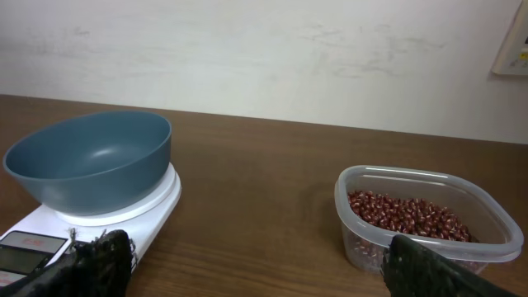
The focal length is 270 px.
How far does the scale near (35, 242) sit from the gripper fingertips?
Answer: 12.0 inches.
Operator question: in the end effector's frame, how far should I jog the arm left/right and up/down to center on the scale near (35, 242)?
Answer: You'd move 9.3 inches left and 5.3 inches down.
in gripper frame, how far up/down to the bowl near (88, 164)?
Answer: Go 4.0 inches down.
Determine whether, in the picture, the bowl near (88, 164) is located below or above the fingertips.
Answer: In the picture, the bowl near (88, 164) is above the fingertips.
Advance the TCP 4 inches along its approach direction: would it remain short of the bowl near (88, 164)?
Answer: Yes.
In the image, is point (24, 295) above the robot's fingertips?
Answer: No.
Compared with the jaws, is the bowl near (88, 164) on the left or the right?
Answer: My answer: left.
